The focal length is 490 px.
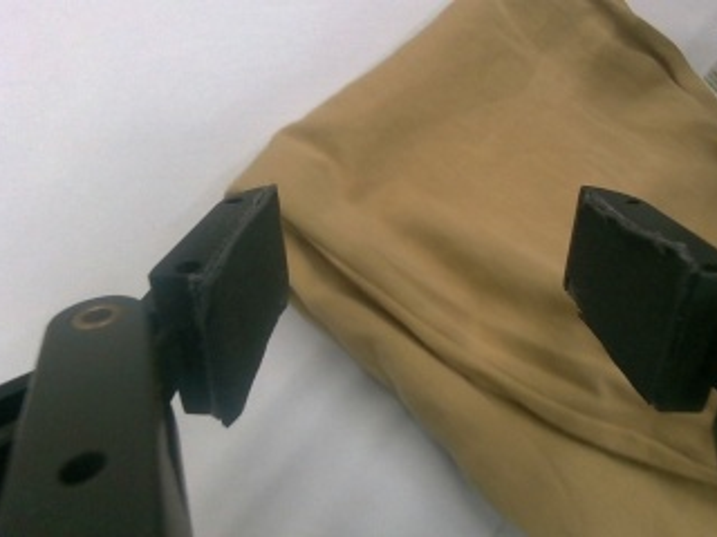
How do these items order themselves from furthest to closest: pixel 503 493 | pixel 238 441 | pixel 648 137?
1. pixel 648 137
2. pixel 238 441
3. pixel 503 493

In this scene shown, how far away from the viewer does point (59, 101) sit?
7.62 inches

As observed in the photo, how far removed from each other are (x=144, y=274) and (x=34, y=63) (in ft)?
0.35

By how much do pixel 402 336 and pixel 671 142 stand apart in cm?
13.8

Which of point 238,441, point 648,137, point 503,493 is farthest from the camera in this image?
point 648,137

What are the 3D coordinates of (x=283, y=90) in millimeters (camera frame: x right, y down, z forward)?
(-31, -74, 203)

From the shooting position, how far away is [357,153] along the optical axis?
0.17 meters

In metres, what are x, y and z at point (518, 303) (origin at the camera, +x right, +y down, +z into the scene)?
(0.049, 0.011, 0.145)

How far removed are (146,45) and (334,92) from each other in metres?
0.08

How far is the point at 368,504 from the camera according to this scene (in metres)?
0.14

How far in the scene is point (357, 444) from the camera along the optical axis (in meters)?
0.15

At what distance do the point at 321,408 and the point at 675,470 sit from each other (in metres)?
0.10

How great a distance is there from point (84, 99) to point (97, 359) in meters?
0.17

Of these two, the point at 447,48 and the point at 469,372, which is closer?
the point at 469,372

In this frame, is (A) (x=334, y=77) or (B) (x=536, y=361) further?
(A) (x=334, y=77)

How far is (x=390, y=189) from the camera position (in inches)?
6.55

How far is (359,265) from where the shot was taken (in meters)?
0.15

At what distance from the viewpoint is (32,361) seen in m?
0.15

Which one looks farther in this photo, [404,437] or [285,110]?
[285,110]

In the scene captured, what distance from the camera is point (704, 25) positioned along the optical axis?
9.36 inches

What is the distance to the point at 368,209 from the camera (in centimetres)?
16.3

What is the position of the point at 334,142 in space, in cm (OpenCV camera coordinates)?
(-0.8, -4.5, 17.3)

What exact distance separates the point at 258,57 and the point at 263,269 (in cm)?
15.0
